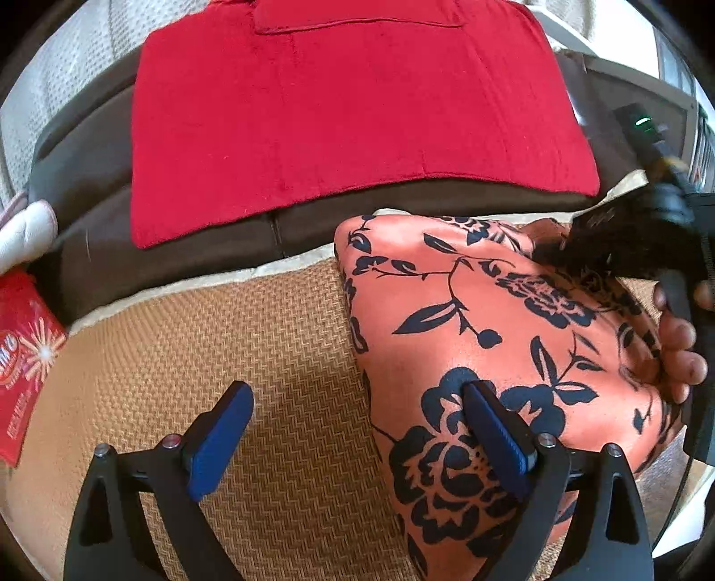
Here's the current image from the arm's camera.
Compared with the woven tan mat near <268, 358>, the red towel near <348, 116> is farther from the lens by 11.6 cm.
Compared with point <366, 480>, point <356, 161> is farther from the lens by 21.7 cm.
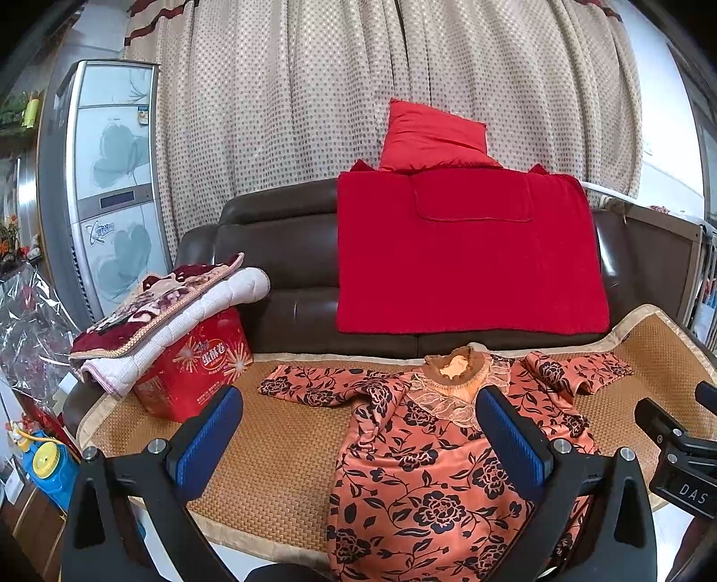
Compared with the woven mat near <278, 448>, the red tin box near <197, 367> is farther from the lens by 10.2 cm.
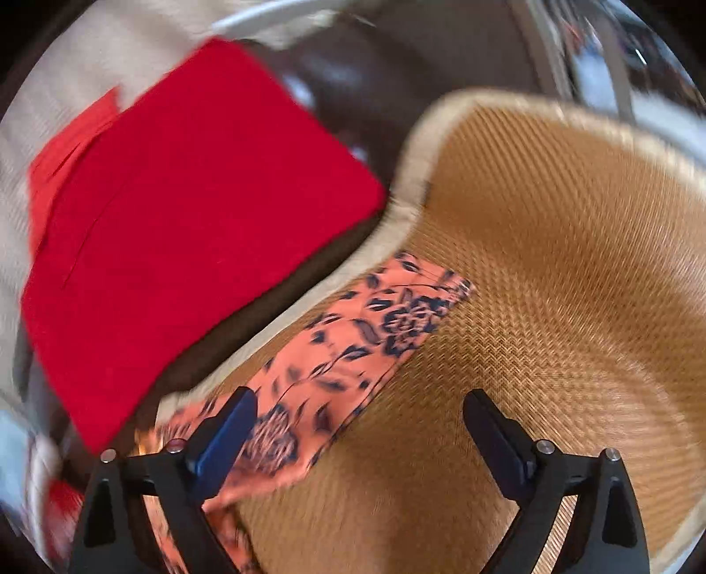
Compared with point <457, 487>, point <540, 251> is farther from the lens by 5.2 cm.
